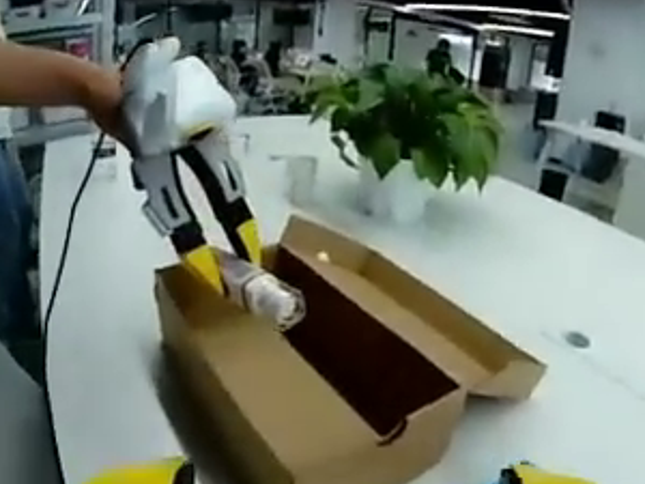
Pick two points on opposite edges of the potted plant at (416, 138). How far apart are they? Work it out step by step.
Physical size ≈ 24.5 cm
Edges: (373, 65), (443, 183)
Apparent size = √((443 − 373)² + (183 − 65)²) = 137 px
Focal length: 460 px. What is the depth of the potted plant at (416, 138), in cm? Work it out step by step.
Distance from the camera = focal length × physical size / apparent size = 460 × 24.5 / 137 = 82.3 cm
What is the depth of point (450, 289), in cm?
65.0
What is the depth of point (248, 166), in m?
1.15
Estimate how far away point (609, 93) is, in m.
4.56
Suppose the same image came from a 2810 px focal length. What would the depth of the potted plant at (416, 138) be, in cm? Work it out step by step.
Distance from the camera = focal length × physical size / apparent size = 2810 × 24.5 / 137 = 502.5 cm
